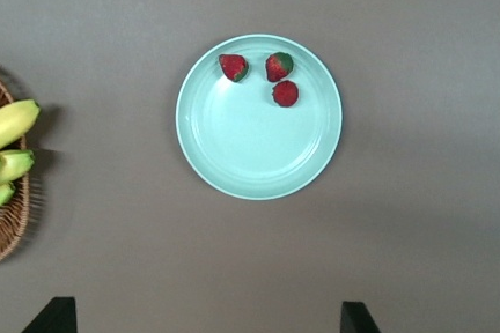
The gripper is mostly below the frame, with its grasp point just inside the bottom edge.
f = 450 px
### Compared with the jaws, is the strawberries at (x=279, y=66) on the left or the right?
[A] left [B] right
[B] right

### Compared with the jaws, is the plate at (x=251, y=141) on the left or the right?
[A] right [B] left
[A] right

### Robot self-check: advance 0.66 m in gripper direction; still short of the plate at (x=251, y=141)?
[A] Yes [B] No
[B] No

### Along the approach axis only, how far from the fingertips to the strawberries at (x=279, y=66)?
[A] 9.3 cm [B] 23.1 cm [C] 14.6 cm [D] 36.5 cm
[D] 36.5 cm

